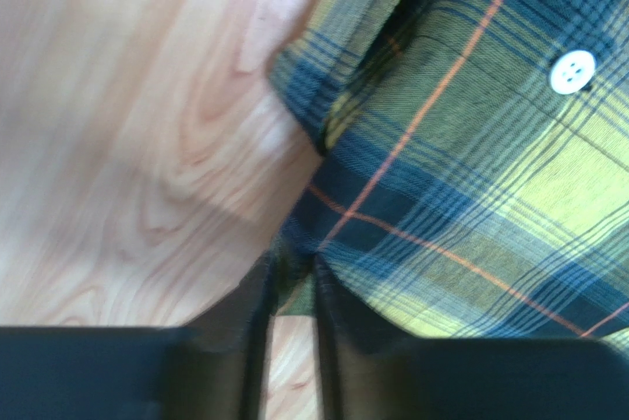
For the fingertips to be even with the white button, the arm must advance 6.0 centimetres.
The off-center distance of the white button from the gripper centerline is 11.1 centimetres right.
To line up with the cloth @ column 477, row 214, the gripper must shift right.
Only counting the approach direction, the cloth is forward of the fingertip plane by 3.1 centimetres.
